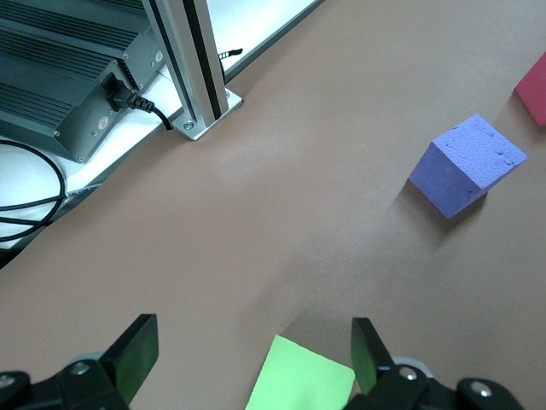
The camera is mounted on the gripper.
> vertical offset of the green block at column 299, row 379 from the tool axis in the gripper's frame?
57 mm down
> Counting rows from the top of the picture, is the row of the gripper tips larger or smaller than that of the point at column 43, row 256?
larger
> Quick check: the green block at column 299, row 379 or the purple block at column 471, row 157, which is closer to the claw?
the green block
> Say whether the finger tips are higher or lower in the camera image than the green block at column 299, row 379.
higher
